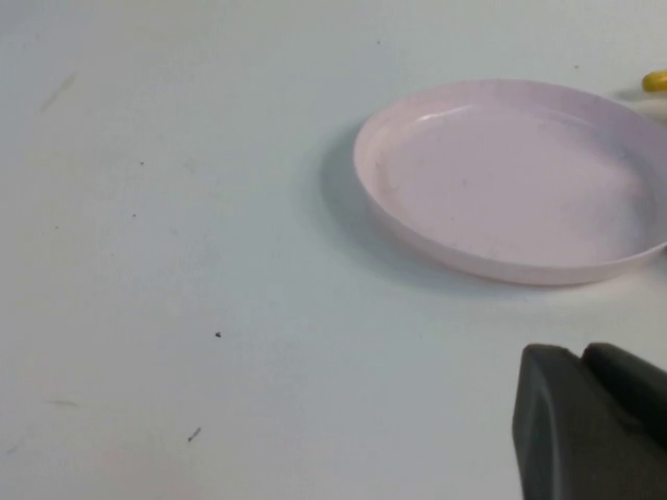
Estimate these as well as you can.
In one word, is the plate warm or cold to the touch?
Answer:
Unknown
Figure out whether the pink plate at (517,177) or pixel (427,461) is nearer the camera. Tell me briefly.
Answer:
Pretty sure it's pixel (427,461).
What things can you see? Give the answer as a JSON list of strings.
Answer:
["pink plate", "white tabletop", "yellow object at the edge", "dark gripper fingers"]
What's the depth to pixel (52,182), in mm? Tell me briefly.
Answer:
Close to 370 millimetres.
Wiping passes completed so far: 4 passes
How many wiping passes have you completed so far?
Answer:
I have completed 4 wiping passes so far.
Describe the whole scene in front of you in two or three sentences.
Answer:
A round, shallow pink plate sits empty on a pale tabletop marked with a few small dark specks and scuffs. Part of a yellow object shows at the right edge, and the dark fingers of my gripper are at the lower right.
